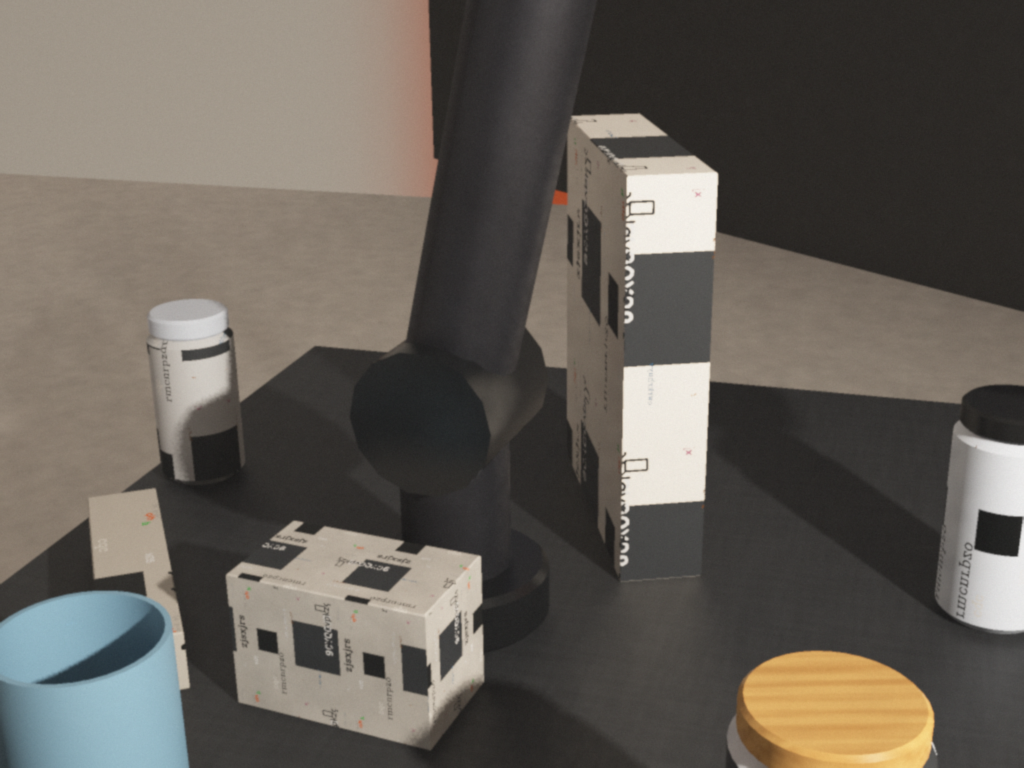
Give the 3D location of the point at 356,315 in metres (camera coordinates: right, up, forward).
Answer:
(-0.453, 0.200, 3.917)

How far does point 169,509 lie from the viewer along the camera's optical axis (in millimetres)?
953

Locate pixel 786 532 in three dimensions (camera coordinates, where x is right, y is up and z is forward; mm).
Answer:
(185, -100, 907)

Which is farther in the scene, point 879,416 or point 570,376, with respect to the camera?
point 879,416

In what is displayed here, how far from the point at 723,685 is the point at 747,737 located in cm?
26.0

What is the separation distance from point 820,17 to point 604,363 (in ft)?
11.939

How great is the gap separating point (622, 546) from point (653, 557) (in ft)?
0.072

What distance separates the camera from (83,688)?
0.580 meters

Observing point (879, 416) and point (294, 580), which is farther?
point (879, 416)

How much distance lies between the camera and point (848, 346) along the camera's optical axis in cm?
360.5

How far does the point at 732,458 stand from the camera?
3.355 ft

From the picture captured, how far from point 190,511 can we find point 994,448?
0.538 metres

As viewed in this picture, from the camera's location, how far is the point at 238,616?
2.318ft

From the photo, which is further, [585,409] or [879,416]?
[879,416]

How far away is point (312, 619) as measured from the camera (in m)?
0.687

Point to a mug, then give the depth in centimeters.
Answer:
(99,708), 58.6 centimeters

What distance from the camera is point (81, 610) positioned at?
25.78 inches

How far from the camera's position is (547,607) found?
80.2cm
